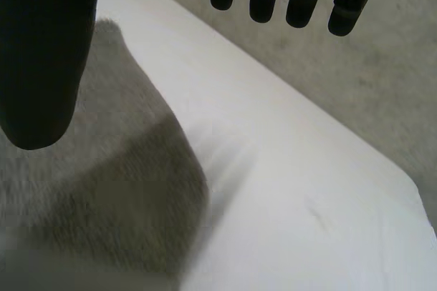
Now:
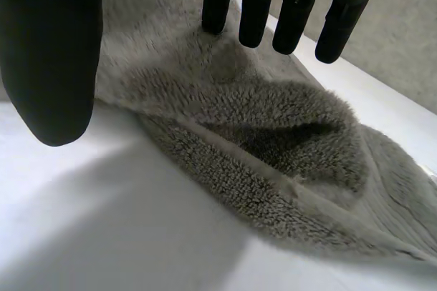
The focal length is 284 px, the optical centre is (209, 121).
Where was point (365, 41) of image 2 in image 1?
[291, 61]
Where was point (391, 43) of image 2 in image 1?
[311, 64]
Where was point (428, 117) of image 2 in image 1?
[334, 128]
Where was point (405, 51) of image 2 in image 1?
[321, 72]
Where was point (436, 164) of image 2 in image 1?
[319, 171]
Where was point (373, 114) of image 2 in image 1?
[282, 131]
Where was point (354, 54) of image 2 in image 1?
[283, 71]
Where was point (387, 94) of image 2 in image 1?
[304, 108]
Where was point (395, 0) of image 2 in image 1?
[314, 30]
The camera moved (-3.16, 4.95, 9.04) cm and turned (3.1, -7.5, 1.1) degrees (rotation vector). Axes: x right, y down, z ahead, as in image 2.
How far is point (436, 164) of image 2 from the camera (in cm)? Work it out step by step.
In image 1: (319, 171)
Lens distortion: small
Corrected for the turn = (319, 171) rotated by (-3.1, 7.5, -1.1) degrees = (367, 188)
Disparity in x = 367 - 436 = -69 px
Pixels from centre = 367 - 209 = 158 px
Depth = (focal length · move right - pixels from centre · move ahead) / disparity = (284 · (-3.16) - 158 · 9.04) / (-69) = (-897.44 - 1428.32) / (-69) = -2325.76 / (-69) = 33.7 cm
